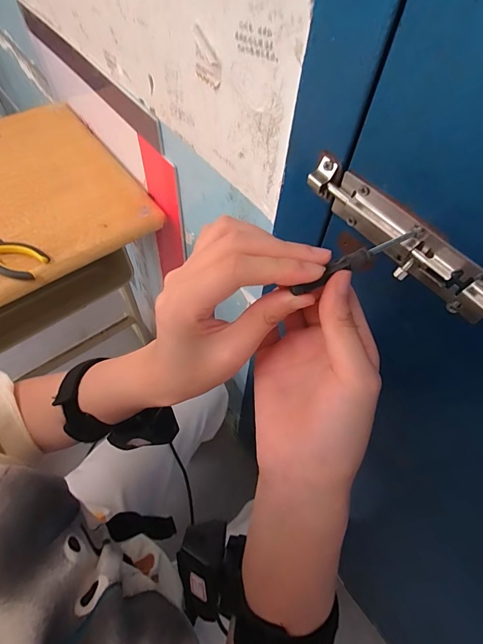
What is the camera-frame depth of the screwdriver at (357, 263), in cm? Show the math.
Edge pixels: (290, 291), (414, 233)
True size parallel to the image plane: about 7.8 cm
Apparent size = sqrt((414 - 290)^2 + (291 - 233)^2) = 137 px
Focal length: about 360 px
Distance from the camera = focal length * true size / apparent size = 360 * 7.8 / 137 = 20.5 cm
